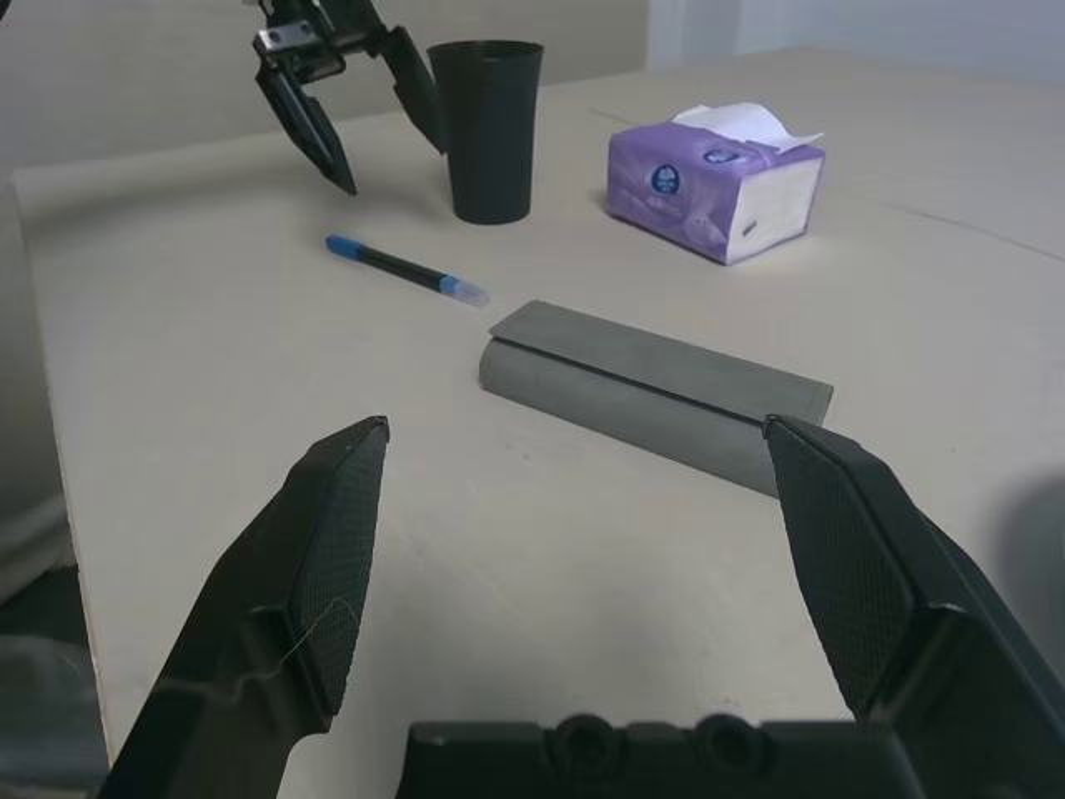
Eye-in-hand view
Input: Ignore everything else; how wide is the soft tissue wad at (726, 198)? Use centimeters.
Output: 7.9 cm
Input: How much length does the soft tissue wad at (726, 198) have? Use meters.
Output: 0.150 m
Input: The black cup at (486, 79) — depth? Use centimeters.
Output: 43.7 cm
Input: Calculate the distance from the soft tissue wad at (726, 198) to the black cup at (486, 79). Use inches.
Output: 7.0 in
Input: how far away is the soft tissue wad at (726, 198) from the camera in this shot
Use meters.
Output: 0.426 m
